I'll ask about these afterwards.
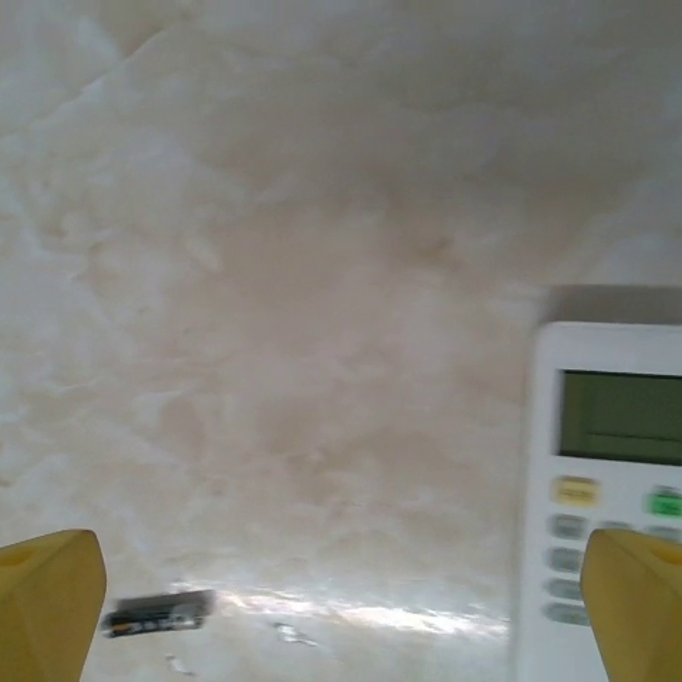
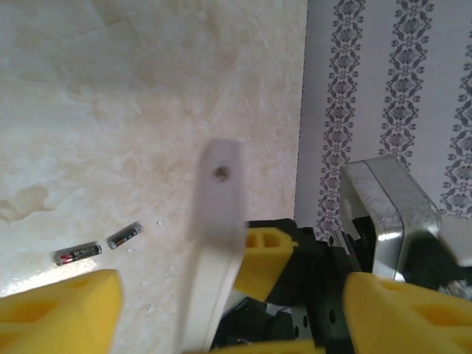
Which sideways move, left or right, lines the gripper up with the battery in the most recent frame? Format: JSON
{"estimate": "left"}
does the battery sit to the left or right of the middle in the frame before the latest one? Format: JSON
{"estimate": "left"}
